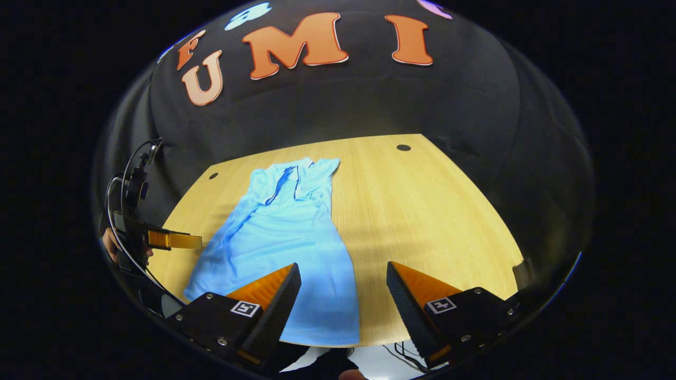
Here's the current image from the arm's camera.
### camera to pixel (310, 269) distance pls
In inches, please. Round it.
10

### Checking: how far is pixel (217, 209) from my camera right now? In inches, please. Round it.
16

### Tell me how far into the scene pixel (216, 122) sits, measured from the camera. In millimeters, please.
540

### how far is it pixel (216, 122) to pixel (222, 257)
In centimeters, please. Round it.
65

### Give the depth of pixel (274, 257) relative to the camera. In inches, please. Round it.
11

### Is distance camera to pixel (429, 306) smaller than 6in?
Yes

